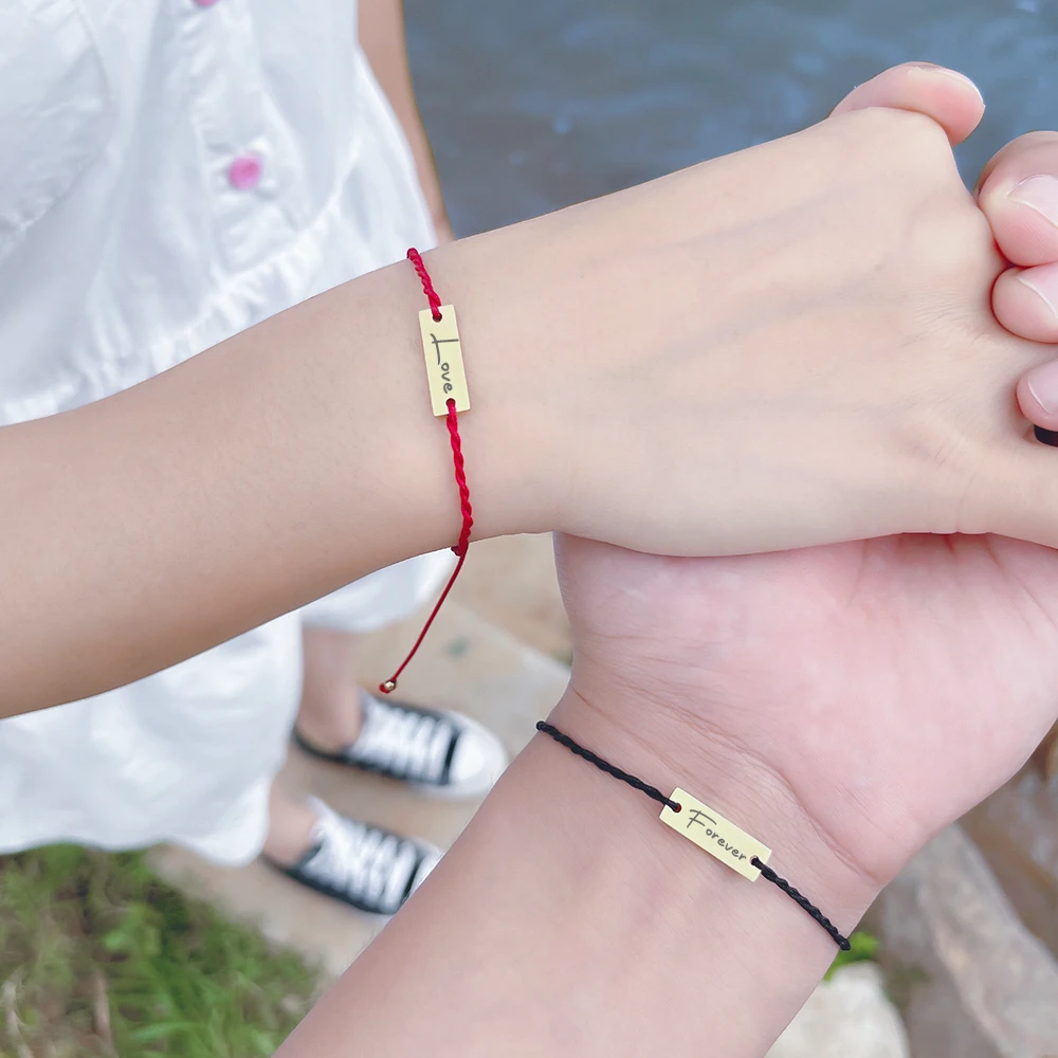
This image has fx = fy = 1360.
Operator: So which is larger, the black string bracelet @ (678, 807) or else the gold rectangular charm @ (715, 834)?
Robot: The black string bracelet.
